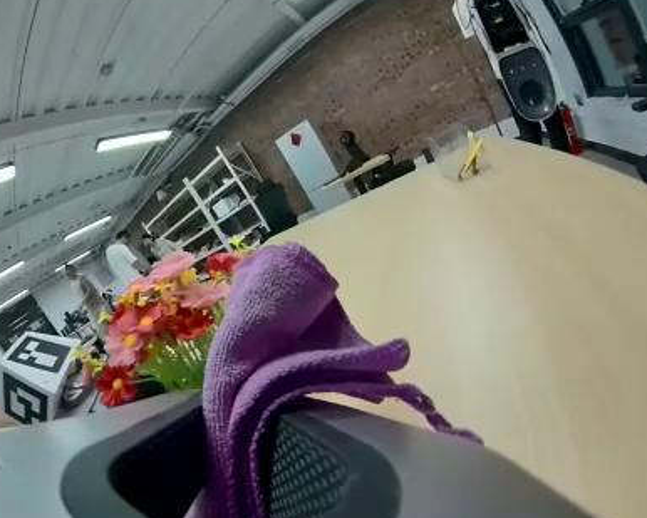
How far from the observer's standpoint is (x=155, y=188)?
4.67 m

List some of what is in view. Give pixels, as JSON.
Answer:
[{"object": "purple cloth", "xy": [274, 331]}]

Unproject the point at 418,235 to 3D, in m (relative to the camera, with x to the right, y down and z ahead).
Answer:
(0.176, -0.043, 0.486)

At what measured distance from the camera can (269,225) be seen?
402.1 cm

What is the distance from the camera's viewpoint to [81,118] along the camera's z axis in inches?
66.81

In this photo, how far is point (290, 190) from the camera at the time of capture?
4.40 metres

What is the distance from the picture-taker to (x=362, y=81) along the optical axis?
3366 millimetres

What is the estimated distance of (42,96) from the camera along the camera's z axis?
115.4 centimetres

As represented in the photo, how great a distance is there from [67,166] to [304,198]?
3.88 metres

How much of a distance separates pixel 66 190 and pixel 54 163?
3.400ft

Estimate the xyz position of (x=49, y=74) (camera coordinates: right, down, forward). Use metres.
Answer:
(-2.173, -1.722, 1.050)

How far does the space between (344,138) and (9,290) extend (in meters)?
7.42

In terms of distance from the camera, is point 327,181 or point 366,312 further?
point 327,181

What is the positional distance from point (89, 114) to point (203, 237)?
3299 mm

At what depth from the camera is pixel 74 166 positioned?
246.3cm

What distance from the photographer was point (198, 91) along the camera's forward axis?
3.27 m

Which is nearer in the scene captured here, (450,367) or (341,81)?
(450,367)
